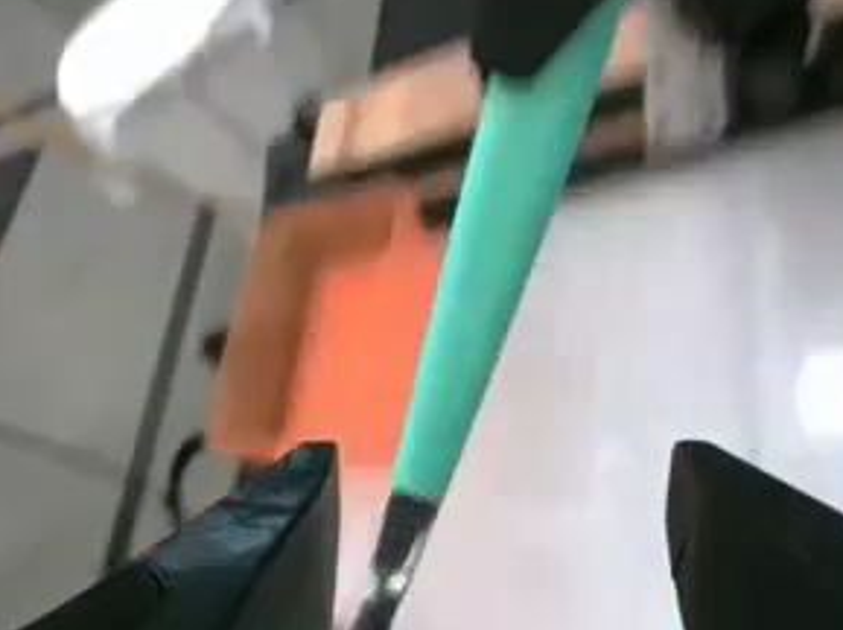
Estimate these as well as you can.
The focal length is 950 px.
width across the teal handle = 1.5 centimeters.
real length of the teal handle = 7.9 centimeters.
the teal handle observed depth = 16.4 centimeters.
